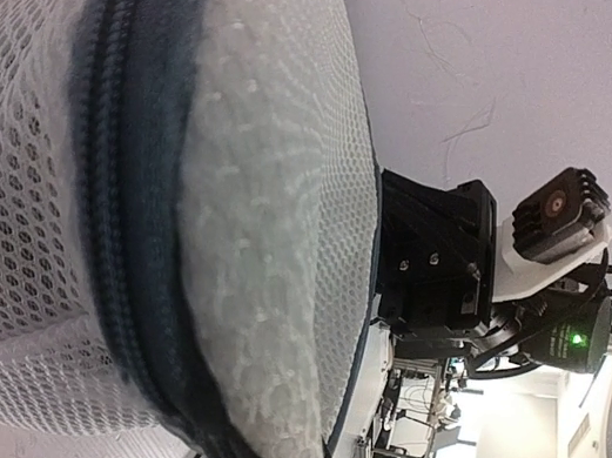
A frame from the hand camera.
Of the spot at pixel (448, 76) and the spot at pixel (401, 310), the lower depth value goes to the spot at pixel (401, 310).
The camera is separated from the spot at pixel (538, 405) by 4.226 metres.
In camera coordinates, the spot at pixel (470, 347) has a depth of 0.256 metres.
The vector from the spot at pixel (448, 76) to the spot at pixel (470, 347) has a length of 0.478 metres.
From the lens, the spot at pixel (518, 271) is about 0.206 metres away.
Looking through the camera, the spot at pixel (477, 308) is about 0.214 metres away.
The real-world distance between the spot at pixel (401, 310) and the spot at pixel (538, 405) is approximately 5.425 metres.
The estimated depth of the spot at pixel (59, 451) from the camera is 0.180 metres.
